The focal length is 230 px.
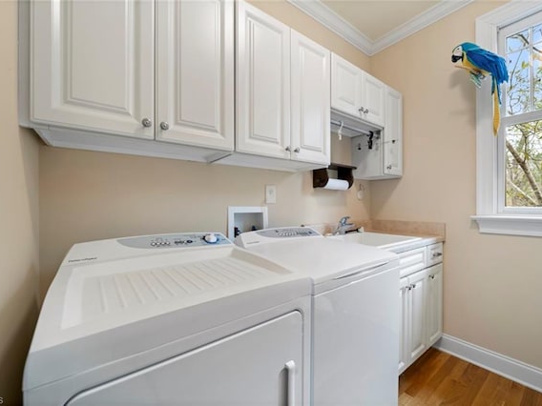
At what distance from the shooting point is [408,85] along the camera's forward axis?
2.32m

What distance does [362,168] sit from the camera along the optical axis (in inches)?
91.3

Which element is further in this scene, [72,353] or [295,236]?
[295,236]

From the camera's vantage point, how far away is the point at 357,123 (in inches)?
80.3

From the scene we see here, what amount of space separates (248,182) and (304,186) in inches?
21.9

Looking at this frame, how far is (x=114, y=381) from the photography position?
0.46 meters

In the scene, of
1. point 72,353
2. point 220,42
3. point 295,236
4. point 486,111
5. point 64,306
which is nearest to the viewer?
point 72,353

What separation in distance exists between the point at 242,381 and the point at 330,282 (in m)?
0.42

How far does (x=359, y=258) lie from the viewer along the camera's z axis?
1088 millimetres

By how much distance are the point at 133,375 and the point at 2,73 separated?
874 mm

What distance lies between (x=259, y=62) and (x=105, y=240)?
3.93 ft

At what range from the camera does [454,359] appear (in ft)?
6.30

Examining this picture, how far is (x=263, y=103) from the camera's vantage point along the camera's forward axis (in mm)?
1319

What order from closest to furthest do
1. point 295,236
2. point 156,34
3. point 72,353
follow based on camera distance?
point 72,353 → point 156,34 → point 295,236

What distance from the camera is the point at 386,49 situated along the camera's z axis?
246 cm

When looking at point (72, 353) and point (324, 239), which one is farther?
point (324, 239)

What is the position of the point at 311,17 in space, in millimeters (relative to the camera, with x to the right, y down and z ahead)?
(357, -1642, 2066)

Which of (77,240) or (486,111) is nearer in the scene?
(77,240)

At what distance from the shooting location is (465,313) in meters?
1.96

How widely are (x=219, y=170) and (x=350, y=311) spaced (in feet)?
3.61

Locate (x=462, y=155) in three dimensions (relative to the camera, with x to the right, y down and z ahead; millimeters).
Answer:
(1609, -399, 1986)

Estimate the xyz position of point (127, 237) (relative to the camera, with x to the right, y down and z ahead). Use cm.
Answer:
(-68, 16, 109)

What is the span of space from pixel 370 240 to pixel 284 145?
1.32m
